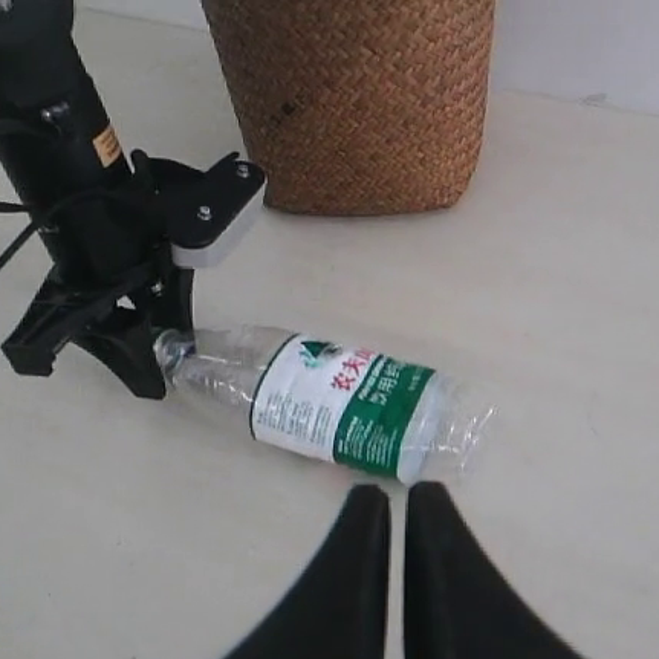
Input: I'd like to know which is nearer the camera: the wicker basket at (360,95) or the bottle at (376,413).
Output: The bottle.
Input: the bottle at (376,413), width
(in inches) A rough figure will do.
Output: 3 inches.
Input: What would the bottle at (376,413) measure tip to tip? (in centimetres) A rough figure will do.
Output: 20 centimetres.
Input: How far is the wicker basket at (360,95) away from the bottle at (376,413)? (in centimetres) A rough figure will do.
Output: 23 centimetres.
